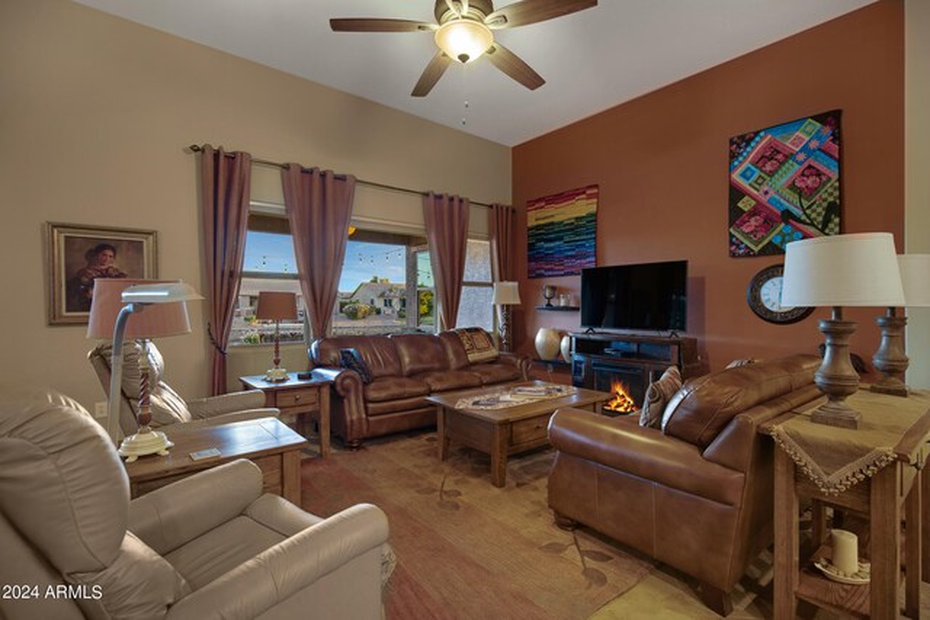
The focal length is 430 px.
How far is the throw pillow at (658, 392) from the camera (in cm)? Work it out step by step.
Edge pixels: (676, 366), (642, 426)
Real span ≈ 34.7 cm
Span in pixels = √((676 − 642)² + (426 − 366)²) = 69 px
Depth = focal length × real span / span in pixels = 430 × 34.7 / 69 = 216.2 cm
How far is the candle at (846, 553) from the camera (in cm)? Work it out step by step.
Edge pixels: (844, 529), (845, 577)
Real span ≈ 17.9 cm
Span in pixels = √((845 − 844)² + (577 − 529)²) = 48 px
Depth = focal length × real span / span in pixels = 430 × 17.9 / 48 = 160.4 cm
